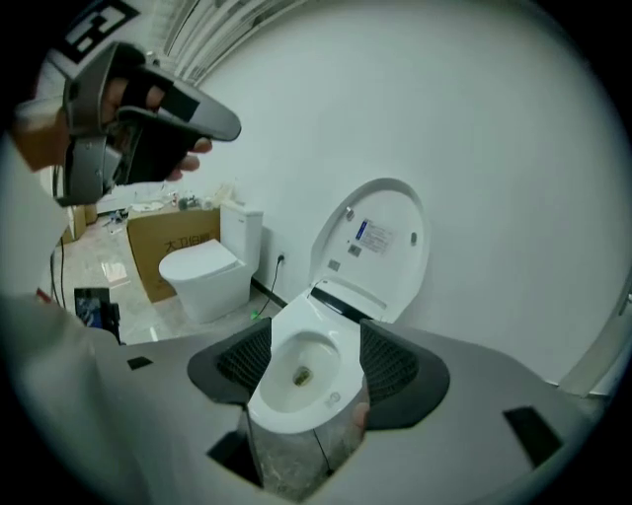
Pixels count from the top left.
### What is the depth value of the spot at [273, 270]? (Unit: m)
Close to 1.084 m.

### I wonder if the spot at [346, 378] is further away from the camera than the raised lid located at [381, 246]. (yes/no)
no

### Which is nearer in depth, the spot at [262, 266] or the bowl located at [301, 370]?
The nearer one is the bowl located at [301, 370].

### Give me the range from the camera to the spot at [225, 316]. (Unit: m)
About 0.918 m.

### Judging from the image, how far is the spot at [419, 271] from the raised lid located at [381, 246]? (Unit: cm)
17.0 cm or so.

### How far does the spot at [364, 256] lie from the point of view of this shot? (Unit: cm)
That's 59.1 cm.

